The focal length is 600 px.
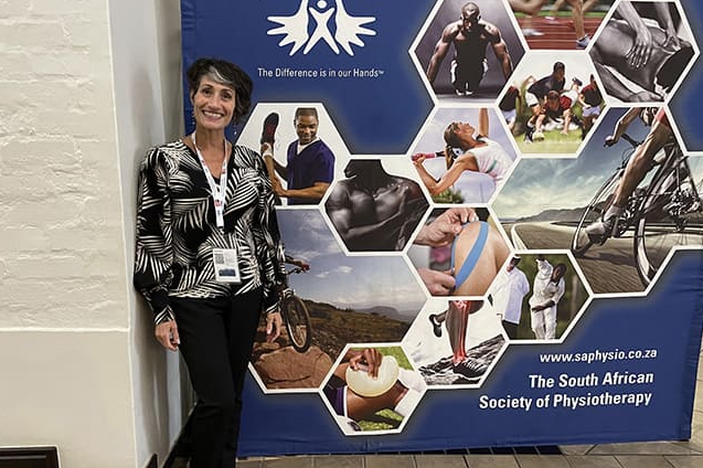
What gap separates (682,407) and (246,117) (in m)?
2.02

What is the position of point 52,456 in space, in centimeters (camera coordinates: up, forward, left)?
(-67, 182, 90)

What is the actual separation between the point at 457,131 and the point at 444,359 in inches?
33.0

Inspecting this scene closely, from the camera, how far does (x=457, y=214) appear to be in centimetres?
218

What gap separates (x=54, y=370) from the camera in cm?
179

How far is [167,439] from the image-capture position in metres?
2.16

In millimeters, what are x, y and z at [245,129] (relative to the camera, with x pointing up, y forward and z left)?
(361, 2080, 367)

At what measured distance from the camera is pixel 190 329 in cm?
182

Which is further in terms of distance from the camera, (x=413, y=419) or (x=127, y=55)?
(x=413, y=419)

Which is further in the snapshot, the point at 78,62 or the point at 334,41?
the point at 334,41

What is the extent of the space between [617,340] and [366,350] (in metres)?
0.96

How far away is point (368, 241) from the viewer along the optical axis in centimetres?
216

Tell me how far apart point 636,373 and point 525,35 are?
4.43 feet

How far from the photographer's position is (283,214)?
84.0 inches

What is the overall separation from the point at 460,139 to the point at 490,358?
32.5 inches

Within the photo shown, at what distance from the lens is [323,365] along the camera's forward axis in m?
2.24

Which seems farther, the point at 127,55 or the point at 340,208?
the point at 340,208

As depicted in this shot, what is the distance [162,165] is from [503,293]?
1286mm

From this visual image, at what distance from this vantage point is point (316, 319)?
2.21 metres

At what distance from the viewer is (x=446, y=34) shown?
2071mm

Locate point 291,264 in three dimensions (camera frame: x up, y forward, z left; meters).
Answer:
(-0.11, 2.17, 0.21)
